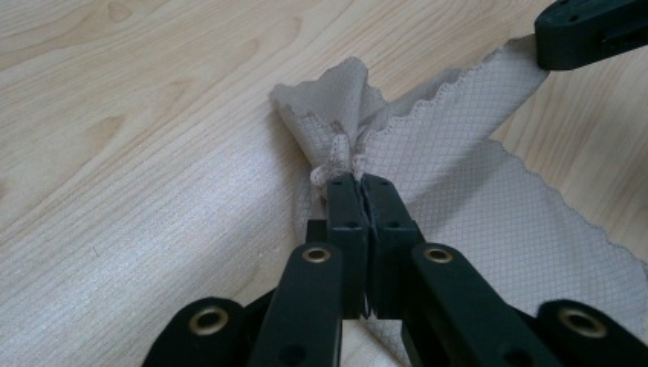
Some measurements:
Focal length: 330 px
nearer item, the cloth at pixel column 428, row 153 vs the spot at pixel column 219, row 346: The spot at pixel column 219, row 346.
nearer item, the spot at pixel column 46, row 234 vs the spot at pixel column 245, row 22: The spot at pixel column 46, row 234.
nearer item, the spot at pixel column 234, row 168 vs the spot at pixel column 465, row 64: The spot at pixel column 234, row 168.
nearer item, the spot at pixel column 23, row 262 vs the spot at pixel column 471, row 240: The spot at pixel column 23, row 262.
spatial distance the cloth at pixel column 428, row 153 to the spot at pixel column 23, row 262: 15 centimeters.
